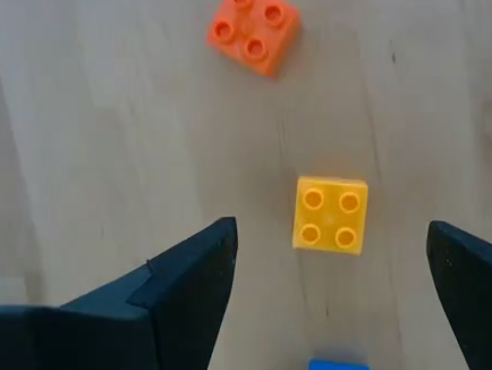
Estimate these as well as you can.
Query: Direction check: does moving the orange block seen at [253, 24] to the yellow block seen at [329, 213] mean going left or right in the image?
Result: right
Query: Does the yellow block seen at [329, 213] span more than 2 centimetres in width? Answer yes or no.
Result: yes
Query: Hey, in this wrist-cam shot, is the yellow block seen at [329, 213] down or up from the orange block seen at [253, 24]?
Result: down
